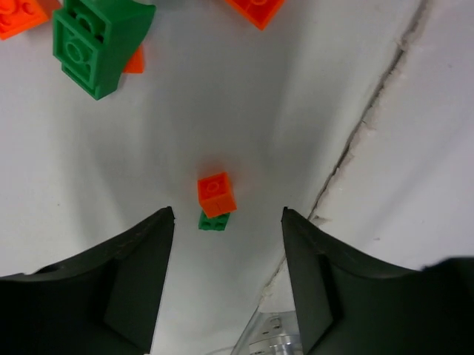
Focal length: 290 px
How wide is the orange brick at pixel <215, 188> where the fingers would close on it? About 1.6cm across.
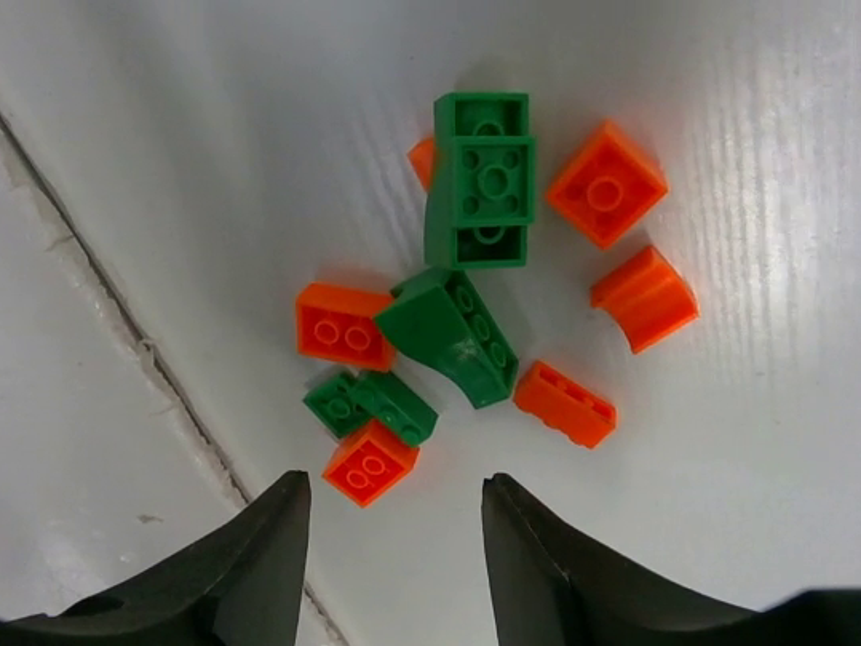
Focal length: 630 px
How wide is the orange tile at pixel <644, 295> where the fingers would close on it? About 1.6cm across.
